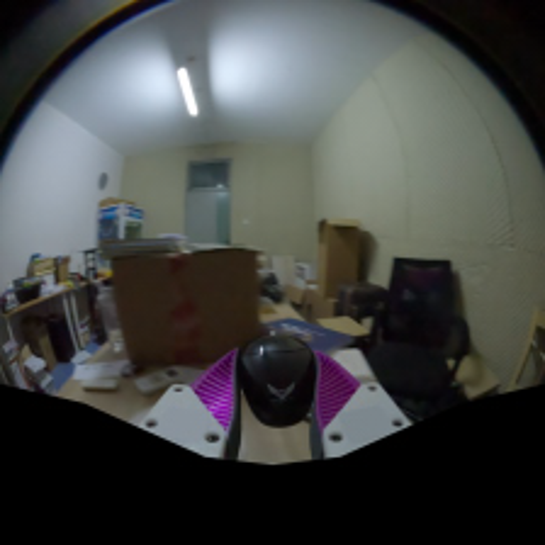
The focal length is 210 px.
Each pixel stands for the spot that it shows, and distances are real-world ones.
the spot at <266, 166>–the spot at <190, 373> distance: 158 in
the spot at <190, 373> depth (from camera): 19 in
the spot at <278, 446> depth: 10 in
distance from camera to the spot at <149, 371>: 18 in
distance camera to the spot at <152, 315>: 19 in
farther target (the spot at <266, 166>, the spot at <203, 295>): the spot at <266, 166>
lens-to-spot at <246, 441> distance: 11 in
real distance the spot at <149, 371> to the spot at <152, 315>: 6 in
